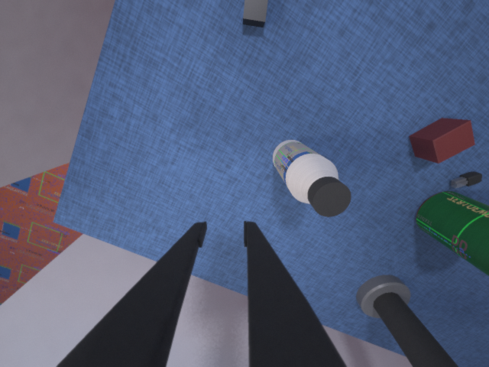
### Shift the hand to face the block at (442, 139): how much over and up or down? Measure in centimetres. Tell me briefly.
Approximately 24.5cm to the right and 1.1cm up.

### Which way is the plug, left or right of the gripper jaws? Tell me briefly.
Right, no doubt.

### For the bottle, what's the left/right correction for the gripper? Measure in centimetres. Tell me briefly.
6.6cm to the right, approximately.

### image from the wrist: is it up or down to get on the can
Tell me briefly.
Shift down.

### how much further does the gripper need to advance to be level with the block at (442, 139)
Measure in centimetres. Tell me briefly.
Still 15.7cm.

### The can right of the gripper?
Yes.

